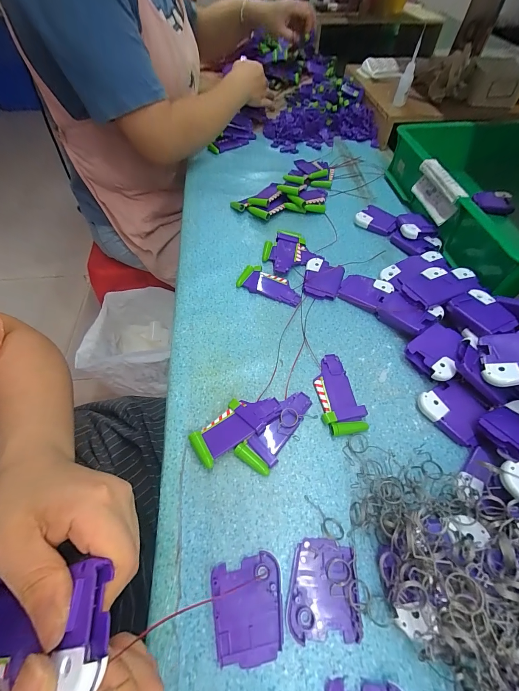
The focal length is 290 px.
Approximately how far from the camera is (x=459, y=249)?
427 millimetres

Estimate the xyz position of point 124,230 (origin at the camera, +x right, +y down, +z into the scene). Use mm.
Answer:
(-322, -274, 689)

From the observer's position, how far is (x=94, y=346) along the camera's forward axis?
2.505 feet

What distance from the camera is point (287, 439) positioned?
28.5cm

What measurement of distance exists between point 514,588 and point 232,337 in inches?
12.05

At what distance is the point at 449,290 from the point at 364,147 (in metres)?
0.444

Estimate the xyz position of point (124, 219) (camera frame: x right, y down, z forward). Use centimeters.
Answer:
(-31.9, -29.8, 68.3)

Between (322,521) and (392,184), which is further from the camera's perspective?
(392,184)

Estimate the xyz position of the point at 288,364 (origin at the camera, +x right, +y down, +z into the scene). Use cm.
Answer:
(3.4, 2.2, 33.3)

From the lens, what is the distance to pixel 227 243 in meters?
0.454

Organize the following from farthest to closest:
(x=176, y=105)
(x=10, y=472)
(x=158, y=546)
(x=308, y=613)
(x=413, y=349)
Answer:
(x=176, y=105) → (x=413, y=349) → (x=158, y=546) → (x=308, y=613) → (x=10, y=472)

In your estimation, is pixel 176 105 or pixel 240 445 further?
pixel 176 105

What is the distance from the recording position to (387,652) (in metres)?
0.205

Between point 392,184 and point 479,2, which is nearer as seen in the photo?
point 392,184

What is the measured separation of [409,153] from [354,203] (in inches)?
4.52

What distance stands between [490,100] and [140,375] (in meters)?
0.943

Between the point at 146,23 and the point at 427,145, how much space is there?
0.560 m

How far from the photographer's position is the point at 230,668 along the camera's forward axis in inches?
7.92

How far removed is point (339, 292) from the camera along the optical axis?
38.6cm

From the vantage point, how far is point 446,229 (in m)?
0.412

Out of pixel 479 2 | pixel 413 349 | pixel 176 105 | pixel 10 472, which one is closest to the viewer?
pixel 10 472

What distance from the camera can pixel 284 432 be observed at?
0.287 m

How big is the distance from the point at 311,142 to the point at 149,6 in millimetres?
366
